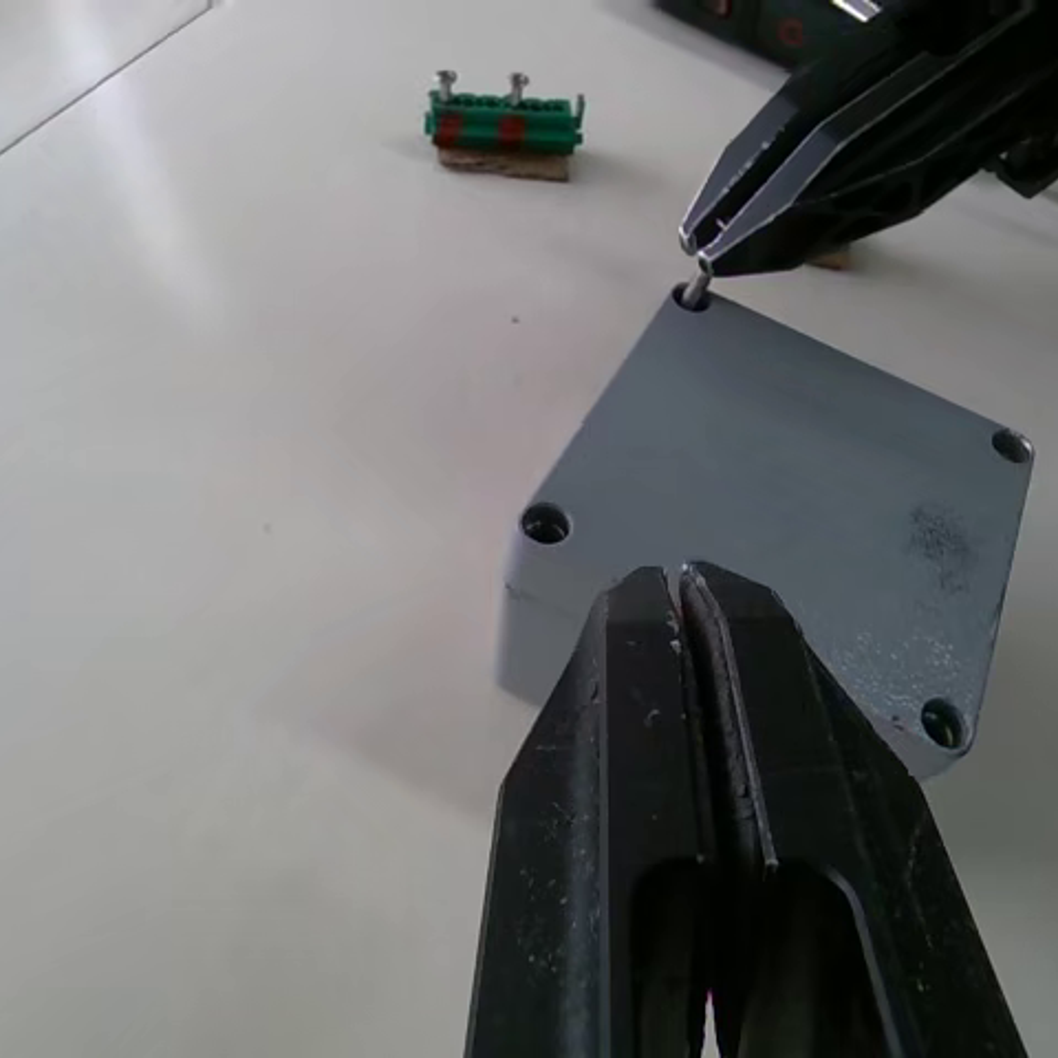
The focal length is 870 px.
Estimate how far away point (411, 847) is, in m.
0.164
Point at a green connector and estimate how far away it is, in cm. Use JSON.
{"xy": [510, 124], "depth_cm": 27.3}
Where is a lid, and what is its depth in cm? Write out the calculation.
Location: (787, 519)
Edge pixels: (544, 482), (1005, 579)
Apparent size = sqrt((1005 - 544)^2 + (579 - 482)^2) = 471 px
Actual size: about 8.2 cm
Depth = focal length * actual size / apparent size = 870 * 8.2 / 471 = 15.1 cm
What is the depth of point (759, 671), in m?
0.070
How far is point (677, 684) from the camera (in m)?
0.069
